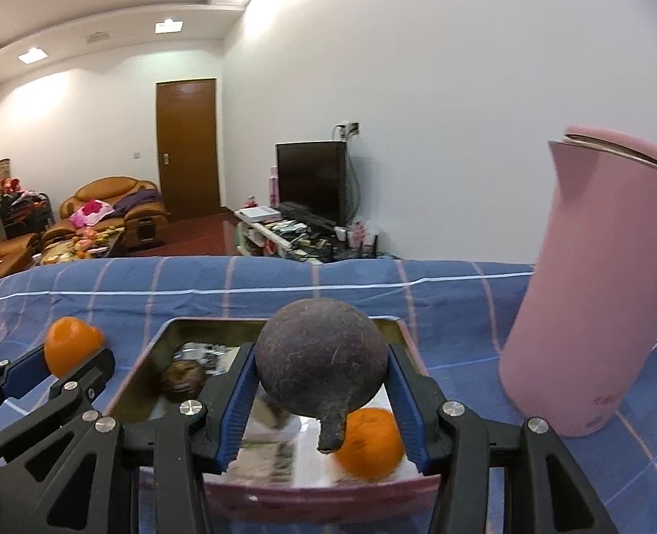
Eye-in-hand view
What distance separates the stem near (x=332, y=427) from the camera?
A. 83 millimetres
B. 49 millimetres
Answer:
A
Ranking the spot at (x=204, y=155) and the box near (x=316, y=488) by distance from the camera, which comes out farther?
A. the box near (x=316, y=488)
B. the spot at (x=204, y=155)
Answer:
B
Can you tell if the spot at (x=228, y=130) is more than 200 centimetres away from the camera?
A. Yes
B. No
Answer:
A
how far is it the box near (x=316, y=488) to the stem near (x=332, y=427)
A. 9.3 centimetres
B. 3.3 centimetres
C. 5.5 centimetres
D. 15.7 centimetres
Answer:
C
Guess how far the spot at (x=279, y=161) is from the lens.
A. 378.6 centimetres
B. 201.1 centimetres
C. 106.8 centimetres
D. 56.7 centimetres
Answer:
B
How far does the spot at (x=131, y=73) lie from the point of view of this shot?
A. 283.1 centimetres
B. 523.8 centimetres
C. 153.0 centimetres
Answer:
A
